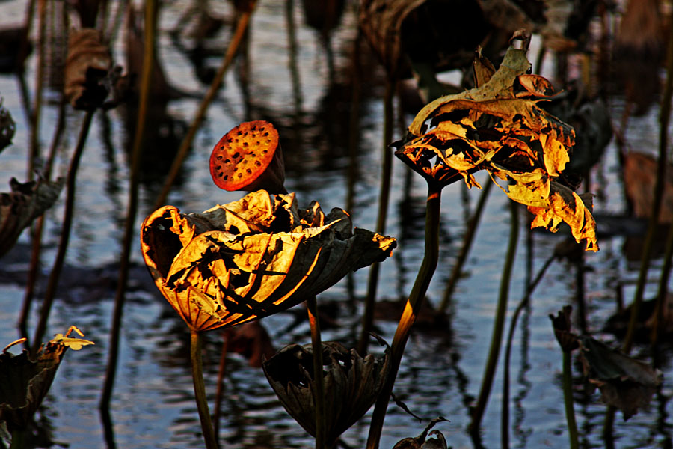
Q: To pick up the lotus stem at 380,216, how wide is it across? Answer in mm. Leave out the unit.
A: 14
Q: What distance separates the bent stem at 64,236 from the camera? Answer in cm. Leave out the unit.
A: 212.8
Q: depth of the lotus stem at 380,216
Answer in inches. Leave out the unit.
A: 85.2
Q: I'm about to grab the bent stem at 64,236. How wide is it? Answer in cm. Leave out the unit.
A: 1.0
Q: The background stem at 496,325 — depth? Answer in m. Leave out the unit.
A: 2.307
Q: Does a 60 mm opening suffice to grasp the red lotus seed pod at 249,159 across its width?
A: No.
